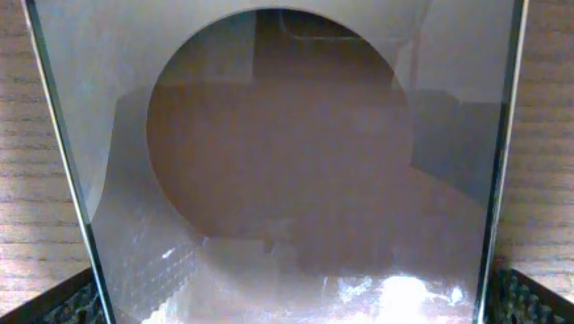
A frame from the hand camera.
Operator: How far is the surface at (96, 187) from me, looking through this camera (centimeters)? Tell me briefly.
Robot: Around 8.0 cm.
Operator: From the surface at (291, 187), how far is the surface at (26, 166) (centimeters)? Tell me briefly.
Robot: Around 5.5 cm.
Operator: 20 cm: is the surface at (291, 187) farther than that from the camera? Answer yes or no.
Robot: no
Operator: how far is it the surface at (562, 279) to the surface at (421, 215)
In centimeters, please. Answer in a sentence.
Robot: I'd say 4.3 cm.
Operator: the depth at the surface at (479, 174) (centimeters)? Tell me briefly.
Robot: 7.5 cm or so.
